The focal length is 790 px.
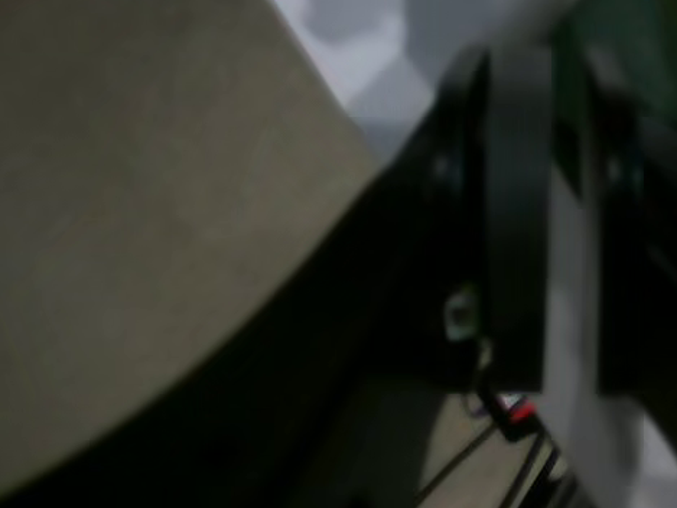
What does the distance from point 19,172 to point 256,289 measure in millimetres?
496

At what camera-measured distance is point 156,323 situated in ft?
4.782

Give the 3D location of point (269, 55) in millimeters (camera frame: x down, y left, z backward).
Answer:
(-286, 93, -1179)

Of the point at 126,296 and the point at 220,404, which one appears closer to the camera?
the point at 220,404

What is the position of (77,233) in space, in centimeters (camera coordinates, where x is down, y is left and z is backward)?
(-4.2, 41.8, -149.7)

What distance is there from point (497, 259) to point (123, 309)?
1443 mm

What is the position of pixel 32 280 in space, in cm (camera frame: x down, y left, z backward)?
(3.8, 51.3, -159.5)

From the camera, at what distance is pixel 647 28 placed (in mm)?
156

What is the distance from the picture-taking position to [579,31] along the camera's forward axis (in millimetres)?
165

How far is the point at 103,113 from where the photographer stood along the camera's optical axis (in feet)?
4.544

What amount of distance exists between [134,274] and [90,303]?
4.95 inches

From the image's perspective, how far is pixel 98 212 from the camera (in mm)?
1457

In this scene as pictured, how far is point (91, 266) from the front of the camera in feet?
4.924

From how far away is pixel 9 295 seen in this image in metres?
1.639

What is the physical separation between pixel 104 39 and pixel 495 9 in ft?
4.122

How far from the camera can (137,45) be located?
1.306 m

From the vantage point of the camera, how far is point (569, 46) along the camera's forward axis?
0.167 metres

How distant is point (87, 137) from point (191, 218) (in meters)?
0.229

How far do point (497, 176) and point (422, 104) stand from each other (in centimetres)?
10.5
